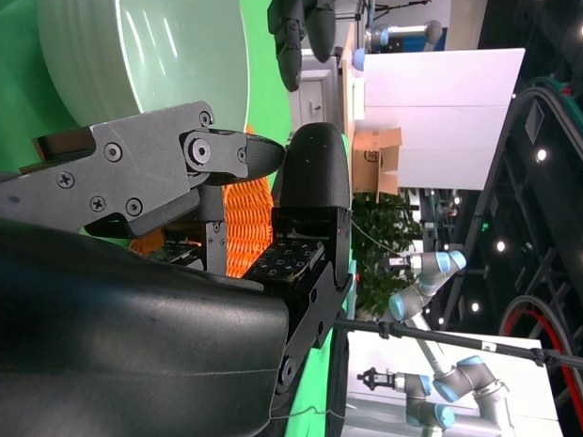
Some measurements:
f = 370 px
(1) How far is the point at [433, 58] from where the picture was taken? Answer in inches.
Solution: The camera is 89.4 in from the point at [433, 58].
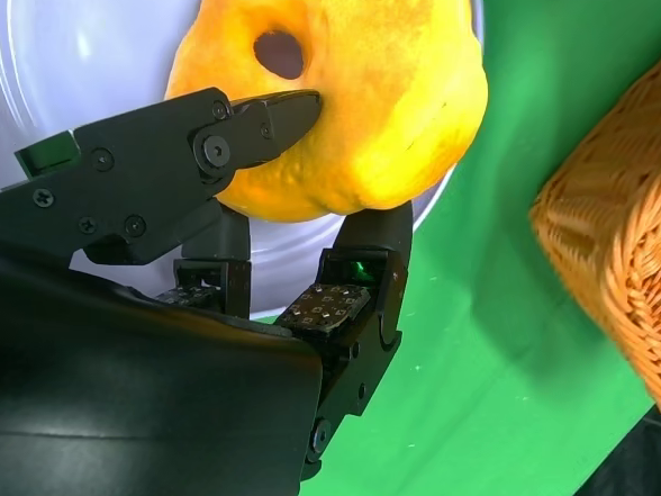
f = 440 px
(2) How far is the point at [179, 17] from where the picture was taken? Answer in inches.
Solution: The camera is 6.3 in from the point at [179, 17].
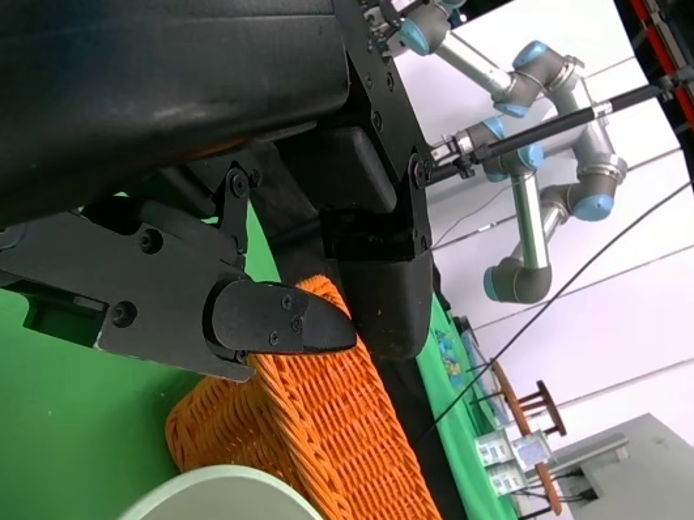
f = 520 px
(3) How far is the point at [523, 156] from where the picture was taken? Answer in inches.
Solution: The camera is 54.5 in from the point at [523, 156].
